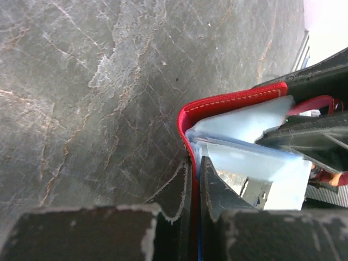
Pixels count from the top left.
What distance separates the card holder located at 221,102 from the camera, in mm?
It's about 131 millimeters away.
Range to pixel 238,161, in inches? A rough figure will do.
The depth is 6 inches.
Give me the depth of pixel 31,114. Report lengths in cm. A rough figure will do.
Maybe 11 centimeters.
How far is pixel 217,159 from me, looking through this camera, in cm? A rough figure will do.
14 centimeters, roughly.
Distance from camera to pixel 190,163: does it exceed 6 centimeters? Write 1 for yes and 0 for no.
1
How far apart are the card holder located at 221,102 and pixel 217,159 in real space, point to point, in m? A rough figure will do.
roughly 0.04 meters
